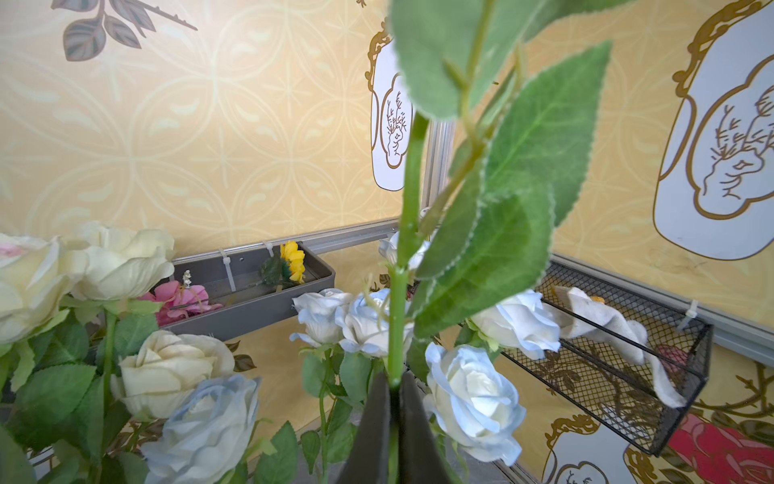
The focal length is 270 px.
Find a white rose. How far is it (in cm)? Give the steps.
Position in the image: (471, 399)
Opposite edges: (442, 428), (504, 376)
Size in the image = sqrt((504 - 442)^2 + (428 - 376)^2) = 81 px
Real size: about 6.2 cm
Distance = focal length * real size / size in the image = 270 * 6.2 / 81 = 20.7 cm
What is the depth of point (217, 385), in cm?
21.5
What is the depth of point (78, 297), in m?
0.184
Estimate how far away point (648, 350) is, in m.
0.288
